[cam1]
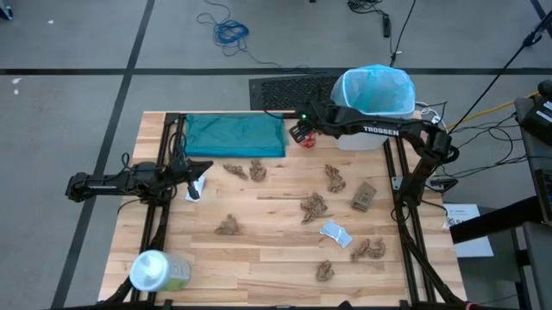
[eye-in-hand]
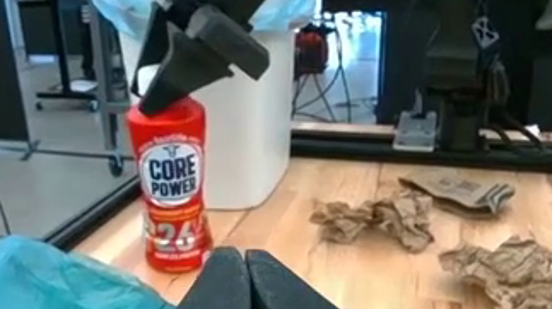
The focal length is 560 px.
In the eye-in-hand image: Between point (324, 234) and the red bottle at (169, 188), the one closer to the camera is the red bottle at (169, 188).
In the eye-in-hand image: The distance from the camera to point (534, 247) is 48 cm.
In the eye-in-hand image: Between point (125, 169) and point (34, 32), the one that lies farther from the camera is point (34, 32).
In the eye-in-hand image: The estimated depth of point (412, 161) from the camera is 78 cm.
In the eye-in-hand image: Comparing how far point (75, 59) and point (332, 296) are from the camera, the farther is point (75, 59).
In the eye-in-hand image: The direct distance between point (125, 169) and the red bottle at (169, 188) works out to 276 cm.
